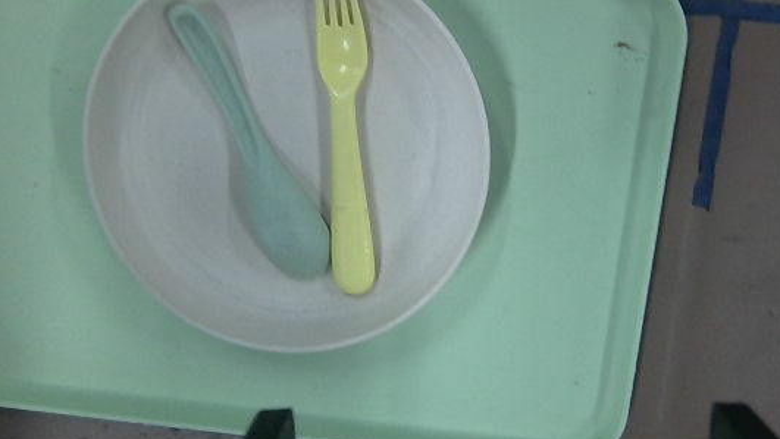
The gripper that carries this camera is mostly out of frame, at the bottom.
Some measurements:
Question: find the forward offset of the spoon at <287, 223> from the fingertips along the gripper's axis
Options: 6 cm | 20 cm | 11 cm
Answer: 20 cm

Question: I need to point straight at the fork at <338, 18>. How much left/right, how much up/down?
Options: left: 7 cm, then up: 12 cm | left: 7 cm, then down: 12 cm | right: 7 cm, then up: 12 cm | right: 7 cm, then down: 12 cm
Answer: left: 7 cm, then up: 12 cm

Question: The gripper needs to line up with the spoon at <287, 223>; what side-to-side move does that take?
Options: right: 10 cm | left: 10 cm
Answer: left: 10 cm

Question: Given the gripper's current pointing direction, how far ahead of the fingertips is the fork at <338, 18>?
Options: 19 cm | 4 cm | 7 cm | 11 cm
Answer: 19 cm

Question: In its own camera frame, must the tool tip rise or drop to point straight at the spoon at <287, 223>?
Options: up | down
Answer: up

